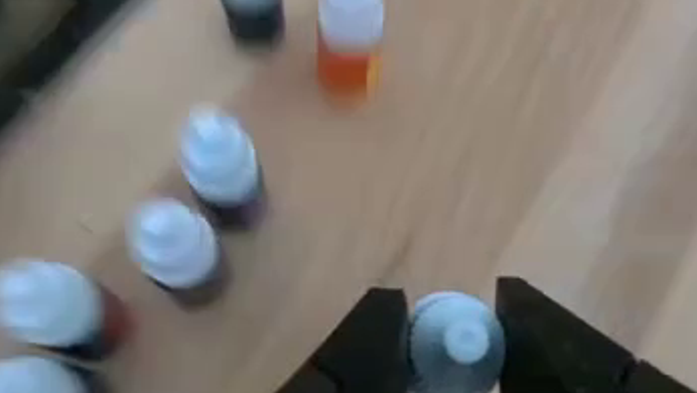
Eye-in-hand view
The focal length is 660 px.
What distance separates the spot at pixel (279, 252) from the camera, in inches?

7.2 in or so.

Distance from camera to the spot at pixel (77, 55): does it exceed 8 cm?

yes

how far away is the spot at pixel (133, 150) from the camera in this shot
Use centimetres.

19.2 cm.

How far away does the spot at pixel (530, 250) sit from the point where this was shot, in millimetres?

That's 184 mm.

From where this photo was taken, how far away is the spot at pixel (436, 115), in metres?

About 0.199 m from the camera.

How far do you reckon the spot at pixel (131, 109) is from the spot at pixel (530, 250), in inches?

I'd say 4.8 in.

